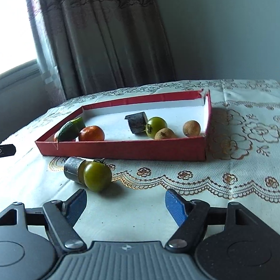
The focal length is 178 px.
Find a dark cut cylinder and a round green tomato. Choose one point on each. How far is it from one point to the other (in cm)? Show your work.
Dark cut cylinder: pixel (72, 168), depth ≈ 21.4 cm
Round green tomato: pixel (97, 176), depth ≈ 19.8 cm
Offset in the image plane ≈ 3.5 cm
Depth offset = 21.4 − 19.8 = 1.6 cm
Total distance = √(offset in the image plane² + depth offset²) = √(3.5² + 1.6²) = 3.8 cm
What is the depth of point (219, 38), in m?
0.821
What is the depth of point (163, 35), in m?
1.084
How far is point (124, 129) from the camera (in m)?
0.339
